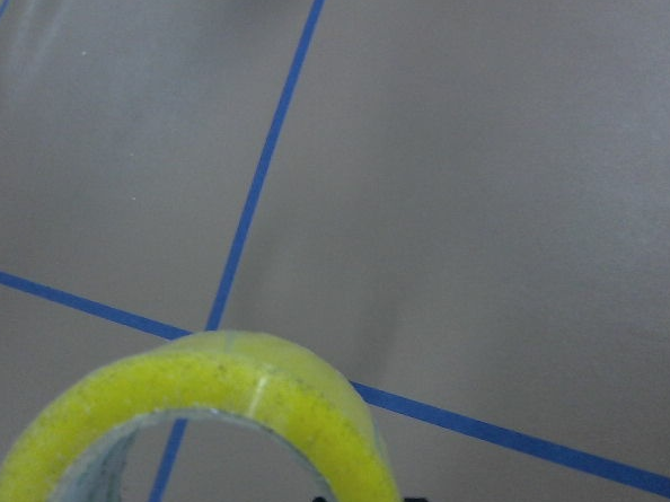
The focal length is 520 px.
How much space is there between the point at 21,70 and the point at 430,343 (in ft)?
1.680

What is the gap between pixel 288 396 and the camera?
0.362ft

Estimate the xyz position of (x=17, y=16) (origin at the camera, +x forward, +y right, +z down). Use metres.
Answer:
(0.577, -0.360, -0.266)

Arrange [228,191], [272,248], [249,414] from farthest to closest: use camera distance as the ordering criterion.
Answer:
[228,191] → [272,248] → [249,414]

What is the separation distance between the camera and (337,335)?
0.350 m

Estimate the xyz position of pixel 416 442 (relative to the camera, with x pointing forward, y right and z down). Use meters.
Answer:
(0.315, 0.049, 0.115)

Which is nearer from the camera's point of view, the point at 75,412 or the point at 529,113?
the point at 75,412

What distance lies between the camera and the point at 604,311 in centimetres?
30.7

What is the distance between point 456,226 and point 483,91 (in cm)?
10.4

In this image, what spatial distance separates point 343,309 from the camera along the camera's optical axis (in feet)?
1.163

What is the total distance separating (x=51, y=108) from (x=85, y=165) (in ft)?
0.299

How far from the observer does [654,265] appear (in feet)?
1.007

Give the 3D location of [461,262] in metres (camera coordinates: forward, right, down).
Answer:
(0.341, 0.083, 0.007)

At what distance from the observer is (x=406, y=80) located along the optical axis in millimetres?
397

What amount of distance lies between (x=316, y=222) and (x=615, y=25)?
0.249 metres

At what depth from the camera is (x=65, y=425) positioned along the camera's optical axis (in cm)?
11.2

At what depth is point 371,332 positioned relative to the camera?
0.344 meters

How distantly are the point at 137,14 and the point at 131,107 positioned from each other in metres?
0.113

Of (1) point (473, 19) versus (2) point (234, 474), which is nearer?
(2) point (234, 474)

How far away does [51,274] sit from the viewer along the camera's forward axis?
1.447ft

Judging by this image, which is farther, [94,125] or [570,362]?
[94,125]

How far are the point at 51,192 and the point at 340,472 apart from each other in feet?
1.501

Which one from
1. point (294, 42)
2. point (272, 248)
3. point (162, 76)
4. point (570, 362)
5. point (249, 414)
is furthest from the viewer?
point (162, 76)
